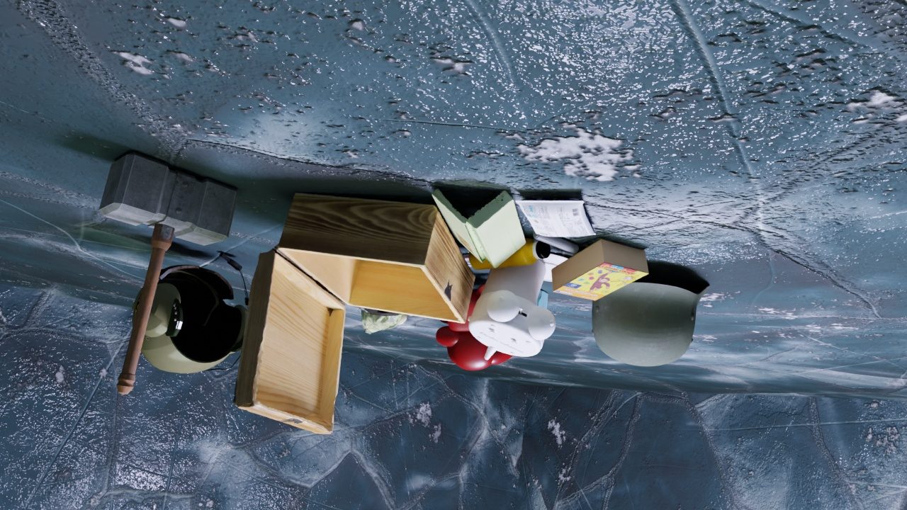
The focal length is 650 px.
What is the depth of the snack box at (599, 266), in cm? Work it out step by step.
Endpoints: (554, 292), (639, 249)
Real size ≈ 15.2 cm
Apparent size = sqrt((639 - 554)^2 + (292 - 249)^2) = 95 px
Distance from the camera = focal length * real size / apparent size = 650 * 15.2 / 95 = 104.0 cm
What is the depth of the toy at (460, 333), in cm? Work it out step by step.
Endpoints: (472, 291), (501, 363)
Real size ≈ 16.2 cm
Apparent size = sqrt((501 - 472)^2 + (363 - 291)^2) = 78 px
Distance from the camera = focal length * real size / apparent size = 650 * 16.2 / 78 = 135.0 cm
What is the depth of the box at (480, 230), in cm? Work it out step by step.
Endpoints: (433, 191), (524, 245)
Real size ≈ 15.1 cm
Apparent size = sqrt((524 - 433)^2 + (245 - 191)^2) = 106 px
Distance from the camera = focal length * real size / apparent size = 650 * 15.1 / 106 = 92.6 cm
